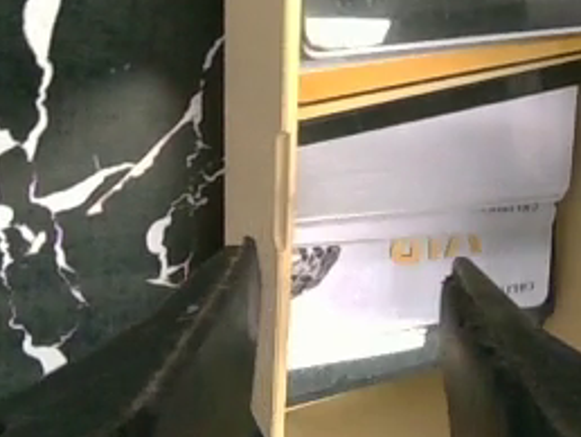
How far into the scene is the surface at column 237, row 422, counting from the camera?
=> Roughly 0.126 meters from the viewpoint.
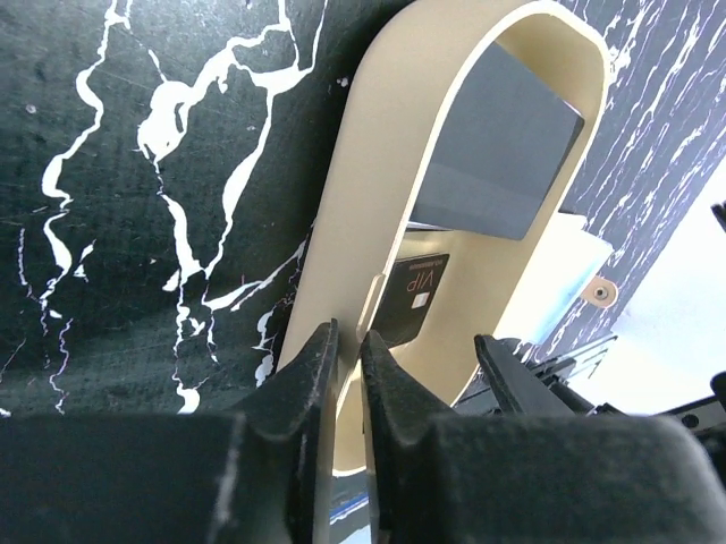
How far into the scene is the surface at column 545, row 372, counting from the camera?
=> Roughly 0.544 meters from the viewpoint.
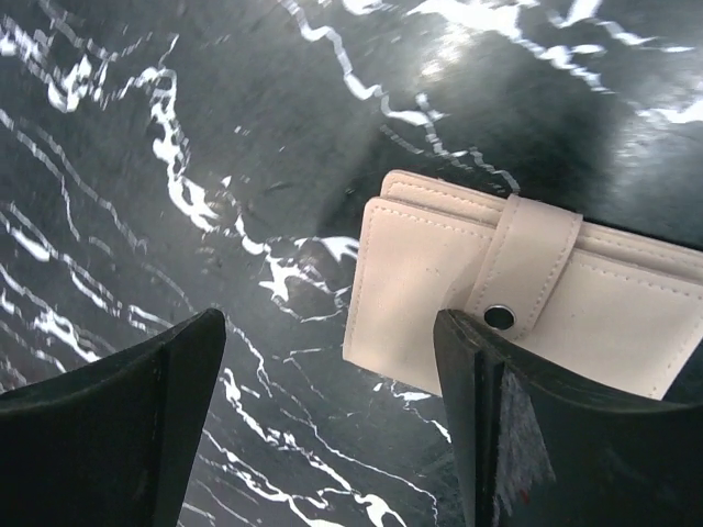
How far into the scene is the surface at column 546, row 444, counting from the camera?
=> Roughly 0.069 meters from the viewpoint.
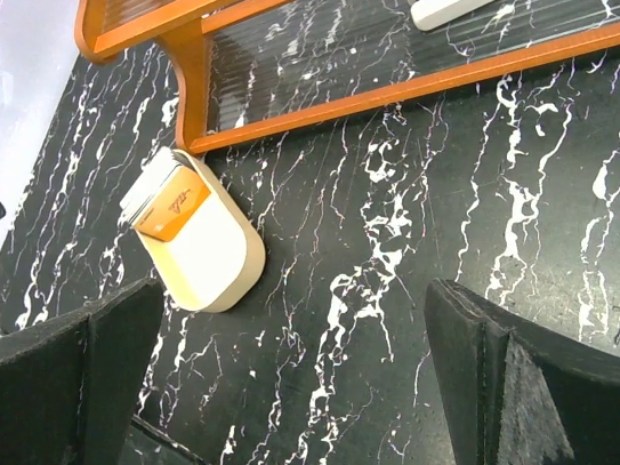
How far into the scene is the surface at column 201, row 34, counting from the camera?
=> Roughly 0.560 meters from the viewpoint.
